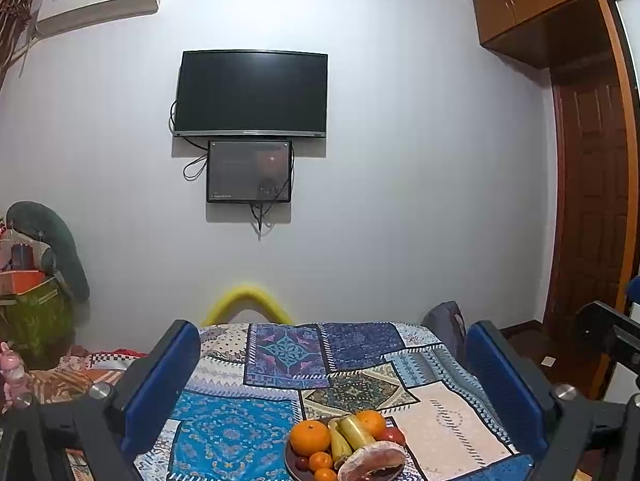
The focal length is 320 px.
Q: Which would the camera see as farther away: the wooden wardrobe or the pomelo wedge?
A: wooden wardrobe
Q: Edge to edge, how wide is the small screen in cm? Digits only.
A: 39.2
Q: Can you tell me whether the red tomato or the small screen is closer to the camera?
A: red tomato
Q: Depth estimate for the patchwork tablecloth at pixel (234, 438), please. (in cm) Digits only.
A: 45.9
